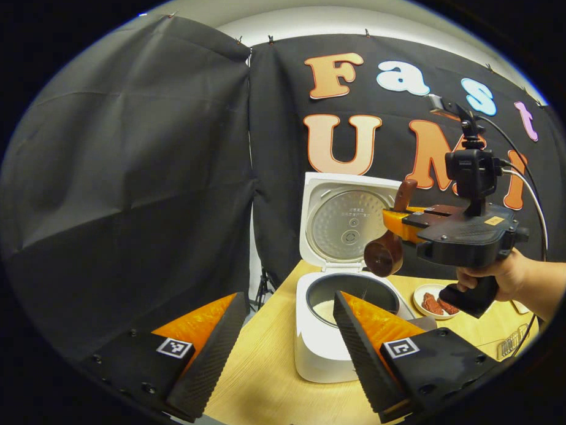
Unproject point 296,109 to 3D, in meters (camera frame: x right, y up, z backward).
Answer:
(0.058, 0.537, -0.781)

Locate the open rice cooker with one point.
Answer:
(325, 336)

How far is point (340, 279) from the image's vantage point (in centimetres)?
44.8

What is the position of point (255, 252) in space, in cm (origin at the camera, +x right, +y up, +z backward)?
(-15.9, -26.1, -109.4)

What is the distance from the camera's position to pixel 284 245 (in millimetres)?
1027

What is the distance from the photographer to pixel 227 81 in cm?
66.7

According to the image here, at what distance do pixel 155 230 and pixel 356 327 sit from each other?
0.61m

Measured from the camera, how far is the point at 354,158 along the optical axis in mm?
713

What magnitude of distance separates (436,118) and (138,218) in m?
1.09

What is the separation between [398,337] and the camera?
68mm

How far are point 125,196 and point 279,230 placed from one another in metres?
0.75

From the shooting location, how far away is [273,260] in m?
1.08

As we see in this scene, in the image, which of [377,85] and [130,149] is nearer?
[130,149]

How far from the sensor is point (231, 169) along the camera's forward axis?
808 millimetres

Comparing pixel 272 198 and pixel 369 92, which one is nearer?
pixel 369 92

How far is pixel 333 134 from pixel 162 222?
2.404 ft

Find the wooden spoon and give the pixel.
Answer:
[386, 251]

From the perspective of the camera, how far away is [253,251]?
1088mm

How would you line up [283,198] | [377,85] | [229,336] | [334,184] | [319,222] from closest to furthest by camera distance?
[229,336] < [334,184] < [319,222] < [377,85] < [283,198]
